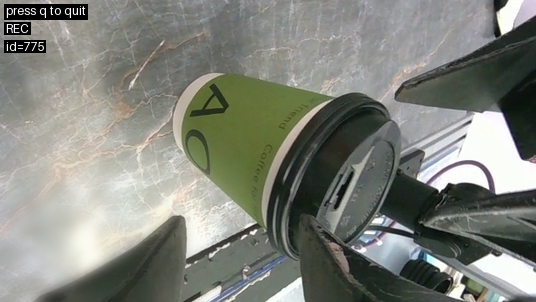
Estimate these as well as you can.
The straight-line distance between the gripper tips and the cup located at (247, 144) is 45 mm.
